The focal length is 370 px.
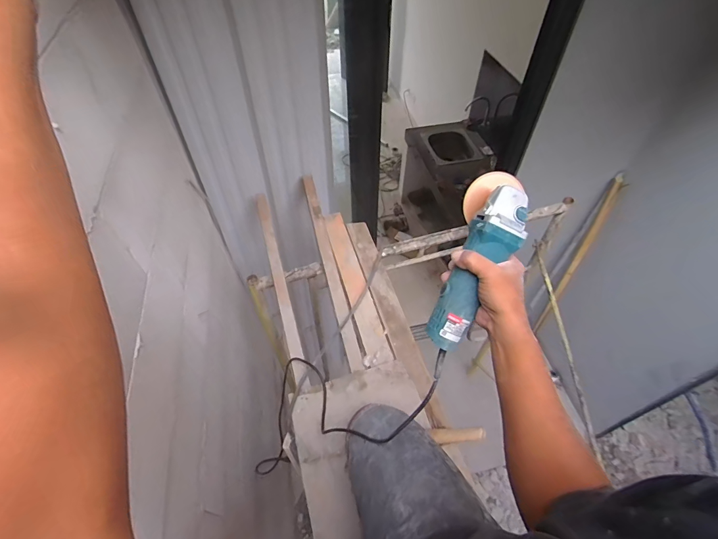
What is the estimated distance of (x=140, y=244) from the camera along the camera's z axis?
0.813m

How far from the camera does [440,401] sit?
92.9 cm

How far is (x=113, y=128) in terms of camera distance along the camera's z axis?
2.567 ft

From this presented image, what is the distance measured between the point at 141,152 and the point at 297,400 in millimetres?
725

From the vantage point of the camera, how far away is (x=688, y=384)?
6.775 feet

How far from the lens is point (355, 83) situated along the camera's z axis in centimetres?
137.4

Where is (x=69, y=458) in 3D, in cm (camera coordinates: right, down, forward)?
(-12.2, 8.0, 15.6)

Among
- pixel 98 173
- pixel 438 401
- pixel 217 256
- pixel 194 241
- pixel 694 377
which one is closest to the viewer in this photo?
pixel 98 173

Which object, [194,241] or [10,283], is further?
[194,241]

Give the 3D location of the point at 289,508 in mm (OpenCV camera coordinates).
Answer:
(-314, 1082, 1667)

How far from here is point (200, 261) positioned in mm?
1235

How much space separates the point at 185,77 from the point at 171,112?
0.133 m

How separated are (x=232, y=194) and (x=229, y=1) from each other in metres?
0.648

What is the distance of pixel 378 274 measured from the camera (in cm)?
116.3

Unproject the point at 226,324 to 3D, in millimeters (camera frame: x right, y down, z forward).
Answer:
(-517, 214, 1438)

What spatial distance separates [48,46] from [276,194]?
91.1 cm

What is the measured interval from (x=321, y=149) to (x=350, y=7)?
45.7cm

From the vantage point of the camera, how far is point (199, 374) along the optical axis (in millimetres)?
1060

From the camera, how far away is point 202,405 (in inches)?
40.77

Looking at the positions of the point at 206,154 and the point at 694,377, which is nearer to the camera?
the point at 206,154

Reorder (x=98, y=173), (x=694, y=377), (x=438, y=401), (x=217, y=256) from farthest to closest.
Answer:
(x=694, y=377) > (x=217, y=256) > (x=438, y=401) > (x=98, y=173)

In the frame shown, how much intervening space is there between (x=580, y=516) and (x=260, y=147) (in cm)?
133.0

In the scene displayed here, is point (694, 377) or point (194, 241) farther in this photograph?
point (694, 377)
